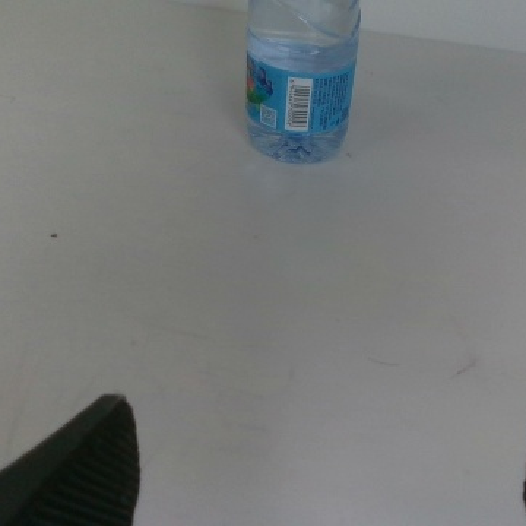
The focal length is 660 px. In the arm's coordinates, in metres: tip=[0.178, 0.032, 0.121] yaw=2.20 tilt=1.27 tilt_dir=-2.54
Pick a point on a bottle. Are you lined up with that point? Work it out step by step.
Bottle: pixel (300, 29)
Spot straight below the gripper: below the image
Gap right in the image ≈ -0.008 m
Gap up in the image ≈ 0.288 m
Image right, in the arm's axes = (cos(yaw), sin(yaw)) = (cos(2.20), sin(2.20)) = (-0.589, 0.808)
Image up, in the arm's axes = (-sin(yaw), cos(yaw)) = (-0.808, -0.589)
Move = gap right × image right + gap up × image up = -0.008 × (-0.589, 0.808) + 0.288 × (-0.808, -0.589) = (-0.228, -0.176) m
Target = tip + move = (0.178, 0.032) + (-0.228, -0.176) = (-0.050, -0.144) m
Distance to move = √((-0.228)² + (-0.176)²) = 0.288 m
Lined up (within 0.02 m)? 0.288 ≥ 0.02, so no
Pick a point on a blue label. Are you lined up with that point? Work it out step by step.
Blue label: pixel (297, 101)
Spot straight below the gripper: below the image
Gap right in the image ≈ -0.007 m
Gap up in the image ≈ 0.275 m
Image right, in the arm's axes = (cos(yaw), sin(yaw)) = (cos(2.20), sin(2.20)) = (-0.589, 0.808)
Image up, in the arm's axes = (-sin(yaw), cos(yaw)) = (-0.808, -0.589)
Move = gap right × image right + gap up × image up = -0.007 × (-0.589, 0.808) + 0.275 × (-0.808, -0.589) = (-0.218, -0.168) m
Target = tip + move = (0.178, 0.032) + (-0.218, -0.168) = (-0.040, -0.136) m
Distance to move = √((-0.218)² + (-0.168)²) = 0.275 m
Lined up (within 0.02 m)? 0.275 ≥ 0.02, so no
